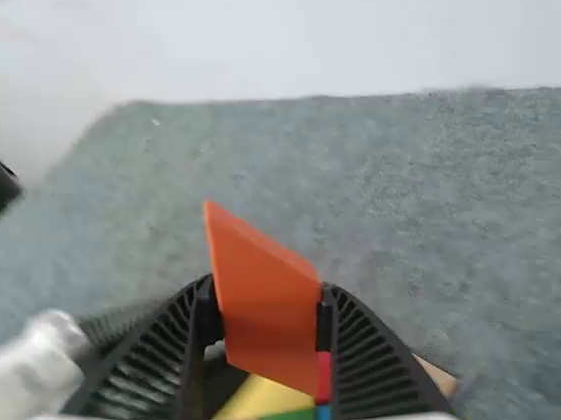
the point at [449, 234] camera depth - 13 inches
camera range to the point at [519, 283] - 11 inches
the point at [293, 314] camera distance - 5 inches
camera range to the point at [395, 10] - 16 inches
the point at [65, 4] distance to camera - 22 inches
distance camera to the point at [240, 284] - 5 inches
